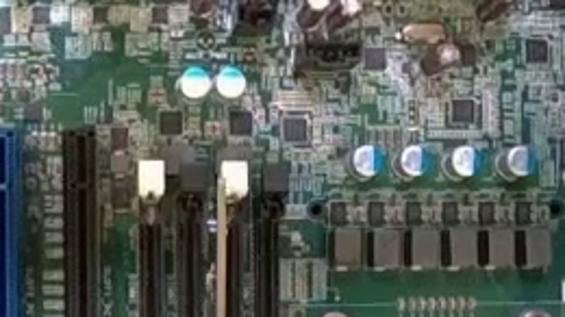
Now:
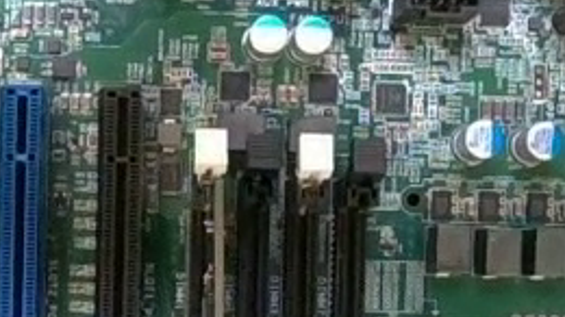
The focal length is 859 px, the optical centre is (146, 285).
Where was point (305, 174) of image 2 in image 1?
[228, 192]
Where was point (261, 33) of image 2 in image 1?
[189, 82]
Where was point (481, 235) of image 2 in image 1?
[369, 236]
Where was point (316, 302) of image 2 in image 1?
[241, 294]
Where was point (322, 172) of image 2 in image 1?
[241, 191]
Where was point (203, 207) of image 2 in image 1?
[147, 221]
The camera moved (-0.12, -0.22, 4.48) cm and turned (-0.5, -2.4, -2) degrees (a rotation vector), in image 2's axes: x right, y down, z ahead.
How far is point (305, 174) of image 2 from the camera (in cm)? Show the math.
Match in image 1: (228, 192)
Lens distortion: small
With the camera's turn undone = (228, 192) rotated by (0.5, 2.4, 2) degrees = (268, 187)
Parallax in x = 268 - 305 = -37 px
Pixels from centre = 268 - 146 = 122 px
Depth = (focal length * move right - pixels from centre * move ahead) / parallax = (859 * (-0.12) - 122 * 4.48) / (-37) = (-103.08 - 546.56) / (-37) = -649.64 / (-37) = 17.6 cm
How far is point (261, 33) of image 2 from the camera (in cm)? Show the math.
Match in image 1: (189, 82)
Lens distortion: small
With the camera's turn undone = (189, 82) rotated by (0.5, 2.4, 2) degrees = (233, 76)
Parallax in y = 76 - 33 = 43 px
Pixels from centre = 76 - 285 = -209 px
Depth = (focal length * move down - pixels from centre * move ahead) / parallax = (859 * (-0.22) - (-209) * 4.48) / 43 = (-188.98 - (-936.32)) / 43 = 747.34 / 43 = 17.4 cm
